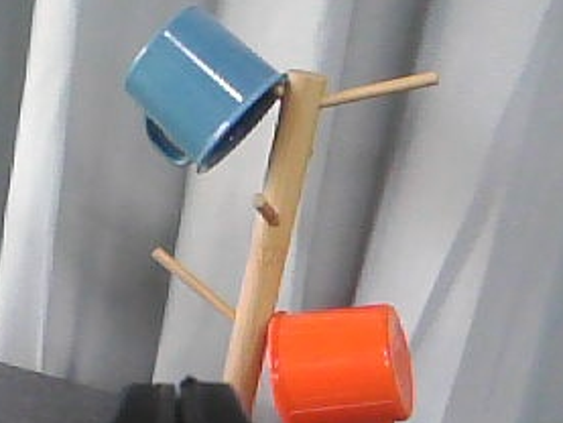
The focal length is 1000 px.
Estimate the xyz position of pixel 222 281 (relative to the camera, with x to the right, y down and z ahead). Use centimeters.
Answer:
(-4.3, 5.1, 72.6)

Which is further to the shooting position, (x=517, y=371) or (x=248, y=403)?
(x=517, y=371)

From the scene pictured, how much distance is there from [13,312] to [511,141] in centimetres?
38.7

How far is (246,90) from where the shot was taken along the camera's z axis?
0.530m

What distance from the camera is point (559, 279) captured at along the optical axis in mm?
682

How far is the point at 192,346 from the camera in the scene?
0.752 metres

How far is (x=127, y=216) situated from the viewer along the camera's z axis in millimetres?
757

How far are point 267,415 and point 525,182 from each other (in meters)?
0.256

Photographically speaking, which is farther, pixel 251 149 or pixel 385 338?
pixel 251 149

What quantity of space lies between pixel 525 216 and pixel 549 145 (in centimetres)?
4.8

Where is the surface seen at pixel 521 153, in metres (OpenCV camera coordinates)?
(0.148, -0.036, 0.644)

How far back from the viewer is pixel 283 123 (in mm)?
547

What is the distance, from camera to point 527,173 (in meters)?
0.650

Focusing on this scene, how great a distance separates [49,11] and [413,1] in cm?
24.5

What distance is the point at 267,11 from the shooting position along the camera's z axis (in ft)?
2.186

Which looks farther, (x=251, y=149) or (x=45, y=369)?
(x=45, y=369)

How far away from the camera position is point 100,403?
738mm

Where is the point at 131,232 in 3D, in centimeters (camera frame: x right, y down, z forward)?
(-11.5, 1.6, 76.2)

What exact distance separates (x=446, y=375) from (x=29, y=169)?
327mm

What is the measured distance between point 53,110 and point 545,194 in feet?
1.095

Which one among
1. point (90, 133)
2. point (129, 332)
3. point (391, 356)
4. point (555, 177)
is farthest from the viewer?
point (129, 332)

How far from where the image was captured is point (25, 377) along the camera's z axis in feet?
2.453

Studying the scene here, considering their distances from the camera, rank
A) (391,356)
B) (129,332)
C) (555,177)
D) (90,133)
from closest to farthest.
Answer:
1. (391,356)
2. (555,177)
3. (90,133)
4. (129,332)
